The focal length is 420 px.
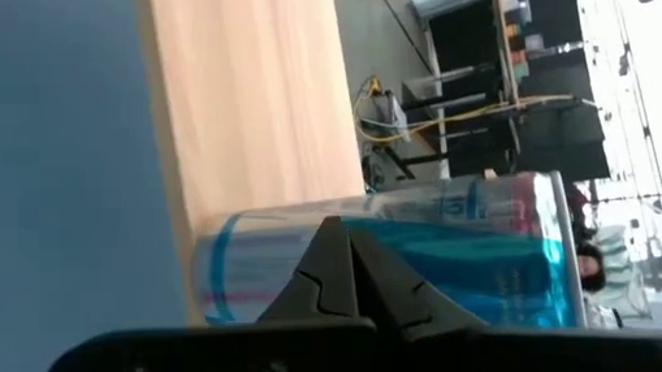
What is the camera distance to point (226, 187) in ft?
0.654

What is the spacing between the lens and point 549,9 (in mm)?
4145

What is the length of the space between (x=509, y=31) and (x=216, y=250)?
186.56 inches

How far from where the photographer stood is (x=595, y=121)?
105.67 inches

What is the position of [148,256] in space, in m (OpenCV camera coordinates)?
(-0.136, 0.053, 0.308)

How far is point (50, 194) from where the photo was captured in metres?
0.248

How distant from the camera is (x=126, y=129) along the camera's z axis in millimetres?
304

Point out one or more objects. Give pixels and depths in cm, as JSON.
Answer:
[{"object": "blue can", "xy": [466, 256], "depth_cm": 13.6}]

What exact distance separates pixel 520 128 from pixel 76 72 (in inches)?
116.18

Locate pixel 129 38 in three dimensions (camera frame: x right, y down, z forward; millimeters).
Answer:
(-156, -114, 315)

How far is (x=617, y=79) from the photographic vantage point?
3640 millimetres

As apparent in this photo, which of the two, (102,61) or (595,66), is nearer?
(102,61)

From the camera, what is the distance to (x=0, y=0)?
233 mm

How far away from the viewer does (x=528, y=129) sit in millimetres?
2815

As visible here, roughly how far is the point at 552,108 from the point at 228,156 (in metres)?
3.019

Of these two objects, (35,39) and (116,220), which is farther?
(116,220)

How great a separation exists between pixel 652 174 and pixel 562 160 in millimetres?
1141

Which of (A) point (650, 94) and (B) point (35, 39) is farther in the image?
(A) point (650, 94)
